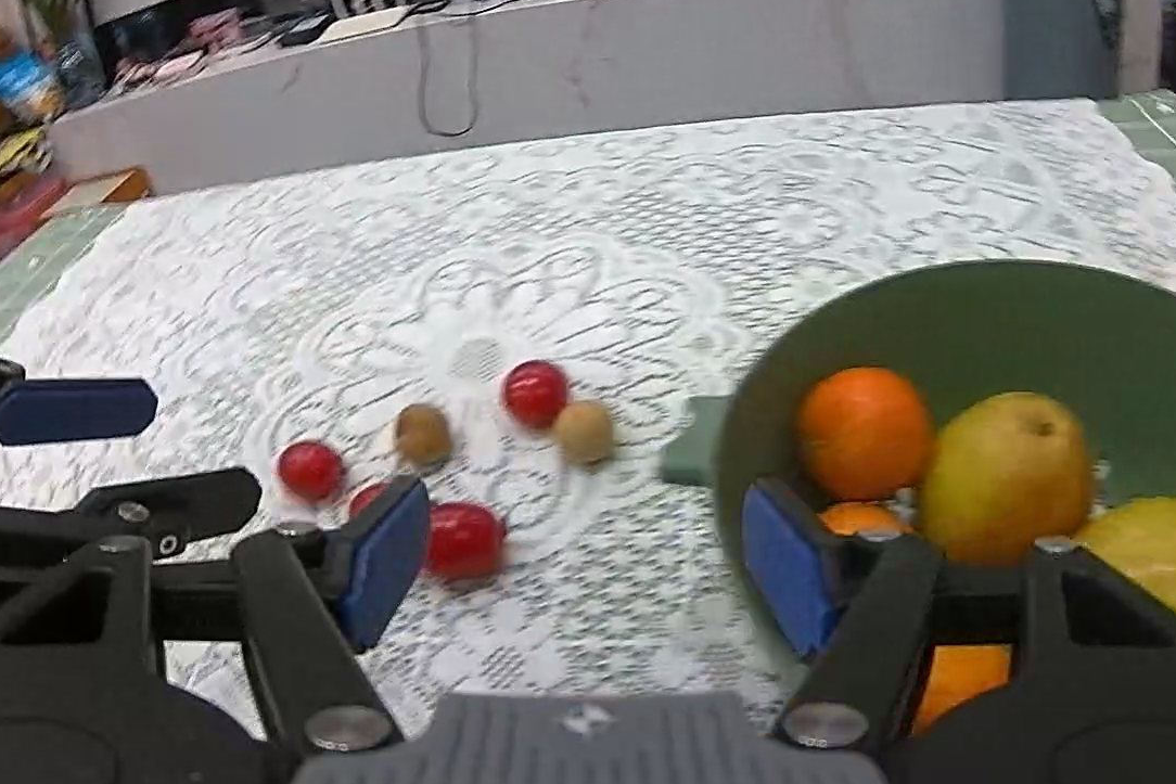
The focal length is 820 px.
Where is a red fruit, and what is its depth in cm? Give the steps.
Pixel: (537, 390)
Edge pixels: (516, 418), (553, 365)
Size in the image = √((553 − 516)² + (418 − 365)²) = 65 px
Physical size ≈ 2.9 cm
Distance = focal length × physical size / size in the image = 820 × 2.9 / 65 = 36.6 cm
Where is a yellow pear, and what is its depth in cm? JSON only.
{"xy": [1013, 468], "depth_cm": 21.4}
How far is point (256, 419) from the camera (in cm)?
40.7
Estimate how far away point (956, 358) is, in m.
0.275
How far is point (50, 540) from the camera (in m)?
0.128
